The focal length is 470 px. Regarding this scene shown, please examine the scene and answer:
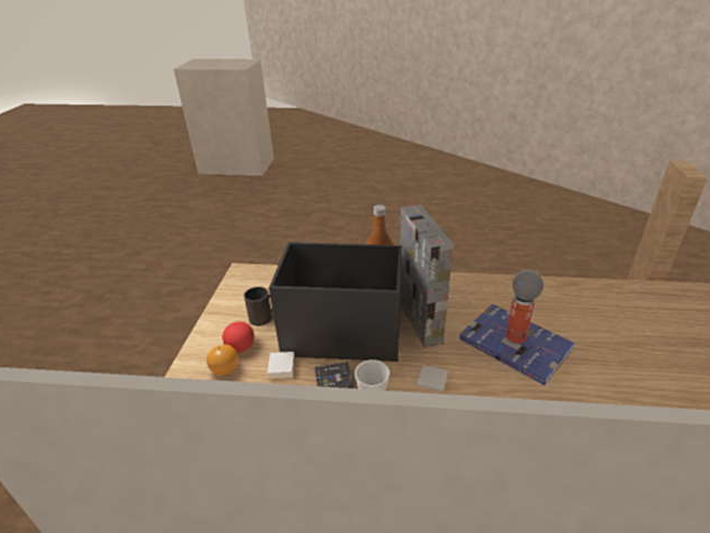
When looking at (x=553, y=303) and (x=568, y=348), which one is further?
(x=553, y=303)

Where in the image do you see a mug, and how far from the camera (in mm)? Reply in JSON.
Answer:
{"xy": [260, 308], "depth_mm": 1284}

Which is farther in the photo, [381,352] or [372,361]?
[381,352]

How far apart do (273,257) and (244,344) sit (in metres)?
1.717

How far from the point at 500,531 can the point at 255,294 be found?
0.878 metres

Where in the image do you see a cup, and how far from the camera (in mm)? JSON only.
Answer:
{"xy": [372, 375], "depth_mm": 1103}

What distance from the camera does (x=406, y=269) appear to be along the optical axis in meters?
1.252

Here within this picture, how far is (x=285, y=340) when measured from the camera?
1183 millimetres

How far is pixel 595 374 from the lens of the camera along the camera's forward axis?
1125mm

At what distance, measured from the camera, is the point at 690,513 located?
1.927 feet

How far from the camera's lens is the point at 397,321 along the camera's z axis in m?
1.110

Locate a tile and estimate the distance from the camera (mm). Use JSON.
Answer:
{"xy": [433, 378], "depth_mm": 1128}

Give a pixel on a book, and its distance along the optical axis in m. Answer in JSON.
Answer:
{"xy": [518, 356], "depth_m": 1.155}

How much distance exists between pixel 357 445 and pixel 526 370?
676 millimetres

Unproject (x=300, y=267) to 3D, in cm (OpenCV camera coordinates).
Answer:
(-14.8, 0.3, 129.0)

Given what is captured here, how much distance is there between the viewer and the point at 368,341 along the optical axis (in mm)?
1156

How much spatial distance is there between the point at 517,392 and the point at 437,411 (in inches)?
25.24

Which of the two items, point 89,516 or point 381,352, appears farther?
point 381,352

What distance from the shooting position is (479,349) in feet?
3.954

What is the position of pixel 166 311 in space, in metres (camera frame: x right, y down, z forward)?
(-0.969, 0.234, 2.496)

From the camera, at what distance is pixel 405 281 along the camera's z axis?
1281 millimetres
